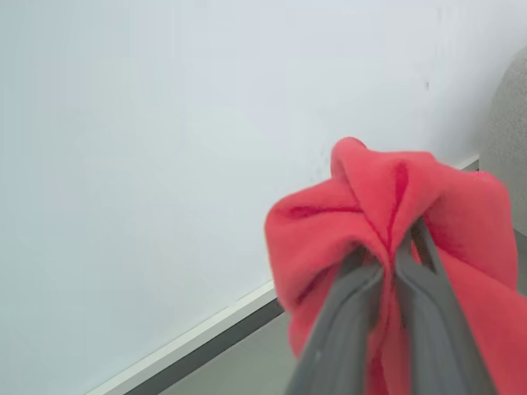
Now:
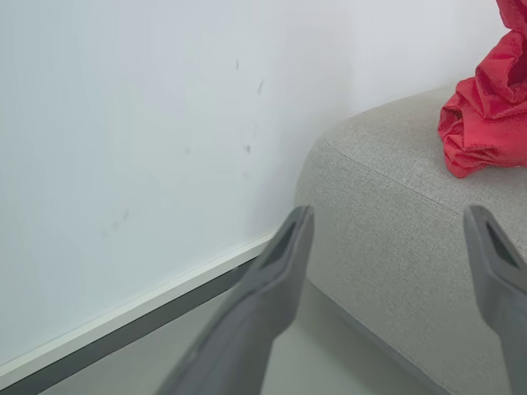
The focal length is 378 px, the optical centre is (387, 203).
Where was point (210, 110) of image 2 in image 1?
[393, 43]
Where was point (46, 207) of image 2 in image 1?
[259, 159]
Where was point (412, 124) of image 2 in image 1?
out of view
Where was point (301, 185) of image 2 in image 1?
[498, 117]
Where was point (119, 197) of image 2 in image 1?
[317, 145]
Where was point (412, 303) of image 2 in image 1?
out of view
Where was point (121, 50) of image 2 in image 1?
out of view
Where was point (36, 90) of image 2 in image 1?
[245, 38]
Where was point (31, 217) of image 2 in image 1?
[248, 169]
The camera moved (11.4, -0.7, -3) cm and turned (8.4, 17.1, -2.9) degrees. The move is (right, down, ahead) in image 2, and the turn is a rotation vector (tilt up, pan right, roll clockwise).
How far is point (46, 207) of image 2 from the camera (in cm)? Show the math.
Same point in image 1: (259, 159)
Lens distortion: too large to triangulate
Depth ≈ 40.2 cm
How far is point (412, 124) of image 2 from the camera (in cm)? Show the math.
Same point in image 1: out of view, so can't triangulate
Depth ≈ 50.7 cm
